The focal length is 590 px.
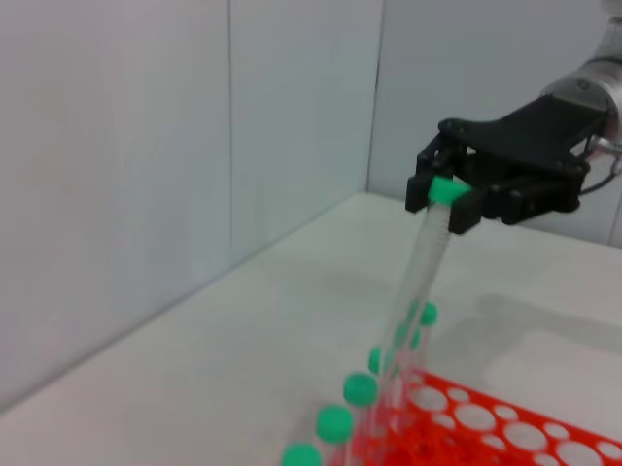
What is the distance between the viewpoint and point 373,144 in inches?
40.41

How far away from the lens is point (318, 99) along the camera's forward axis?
826 millimetres

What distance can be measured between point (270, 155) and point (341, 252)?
164mm

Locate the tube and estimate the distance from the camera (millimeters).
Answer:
(421, 267), 390 millimeters

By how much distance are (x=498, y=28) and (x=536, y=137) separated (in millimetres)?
535

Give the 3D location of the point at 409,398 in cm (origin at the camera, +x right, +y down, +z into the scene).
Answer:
(7.9, 12.3, 44.7)

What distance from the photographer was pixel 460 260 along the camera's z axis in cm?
80.5

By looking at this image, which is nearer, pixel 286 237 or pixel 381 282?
pixel 381 282

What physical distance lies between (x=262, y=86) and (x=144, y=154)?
0.201m

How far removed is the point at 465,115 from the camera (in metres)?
0.932

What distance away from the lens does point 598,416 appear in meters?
0.528

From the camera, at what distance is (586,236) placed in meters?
0.917

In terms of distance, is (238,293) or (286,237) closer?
(238,293)

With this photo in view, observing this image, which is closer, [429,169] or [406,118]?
[429,169]

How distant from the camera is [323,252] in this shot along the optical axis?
2.627 feet

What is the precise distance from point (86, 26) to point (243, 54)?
0.215m

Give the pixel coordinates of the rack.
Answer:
(505,427)

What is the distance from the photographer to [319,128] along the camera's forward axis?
33.53 inches

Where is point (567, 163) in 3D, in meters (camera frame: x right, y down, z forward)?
(0.164, -0.045, 0.373)
